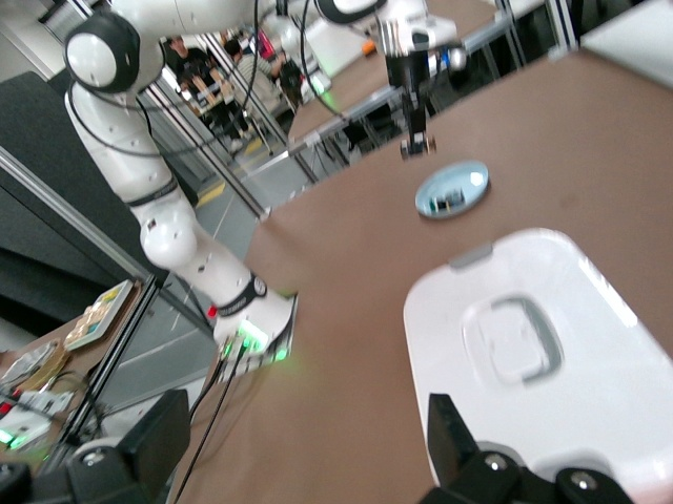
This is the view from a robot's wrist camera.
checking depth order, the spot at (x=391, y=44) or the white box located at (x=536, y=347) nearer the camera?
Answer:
The white box located at (x=536, y=347)
